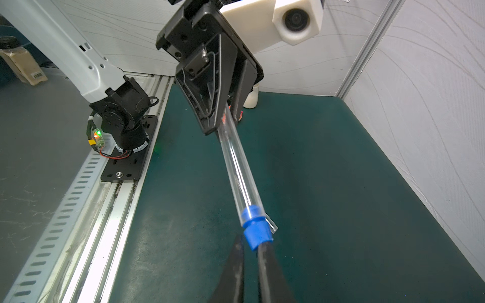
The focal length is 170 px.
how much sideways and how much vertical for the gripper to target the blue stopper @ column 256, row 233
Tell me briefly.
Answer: That's 0.3 centimeters right and 1.1 centimeters up.
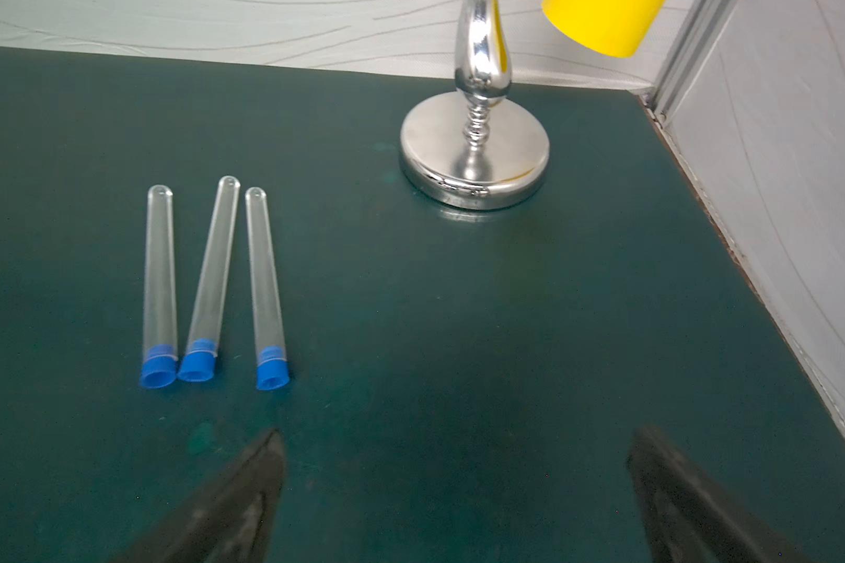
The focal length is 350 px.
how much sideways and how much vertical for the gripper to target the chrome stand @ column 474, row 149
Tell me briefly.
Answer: That's 1.5 centimeters right and 1.8 centimeters up.
